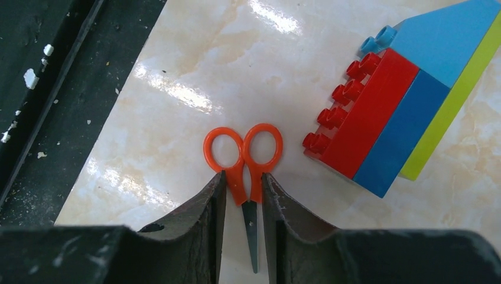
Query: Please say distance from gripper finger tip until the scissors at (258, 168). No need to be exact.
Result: roughly 1 cm
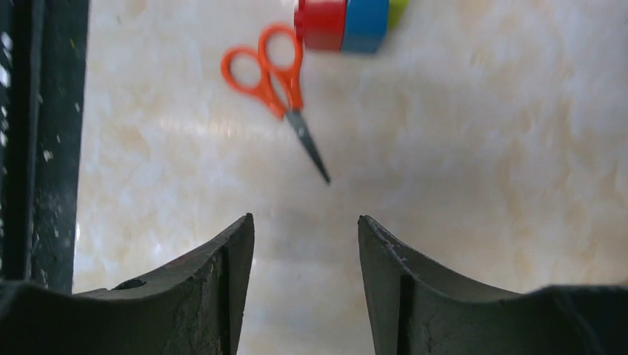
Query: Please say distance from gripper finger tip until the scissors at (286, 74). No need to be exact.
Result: roughly 8 cm
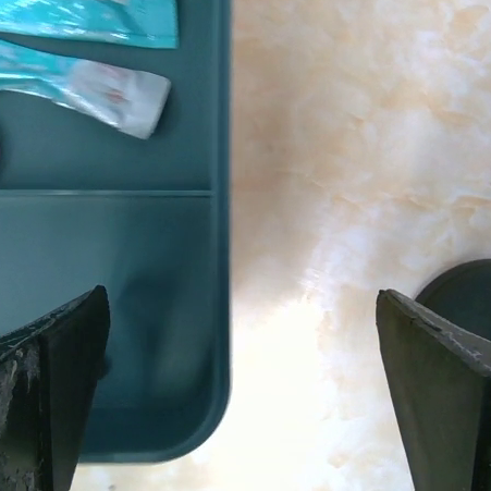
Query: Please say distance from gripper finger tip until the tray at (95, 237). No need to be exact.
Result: roughly 5 cm
